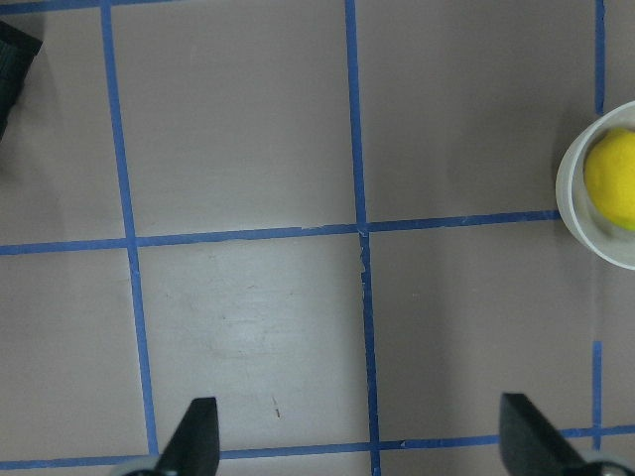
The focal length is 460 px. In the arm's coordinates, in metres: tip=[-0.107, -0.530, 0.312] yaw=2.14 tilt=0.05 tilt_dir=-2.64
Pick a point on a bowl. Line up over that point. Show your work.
Bowl: at (611, 242)
Going straight down, the gripper lands at: (333, 274)
Offset right in the image ~ 0.281 m
Offset up in the image ~ 0.027 m
Image right, in the arm's axes = (cos(yaw), sin(yaw)) = (cos(2.14), sin(2.14)) = (-0.539, 0.842)
Image up, in the arm's axes = (-sin(yaw), cos(yaw)) = (-0.842, -0.539)
Move = offset right * image right + offset up * image up = 0.281 * (-0.539, 0.842) + 0.027 * (-0.842, -0.539) = (-0.174, 0.222) m
New position = tip + move = (-0.107, -0.530) + (-0.174, 0.222) = (-0.281, -0.308) m
Length of the move = sqrt((-0.174)**2 + 0.222**2) = 0.282 m
Lined up already (within 0.02 m)? 0.282 >= 0.02, so no
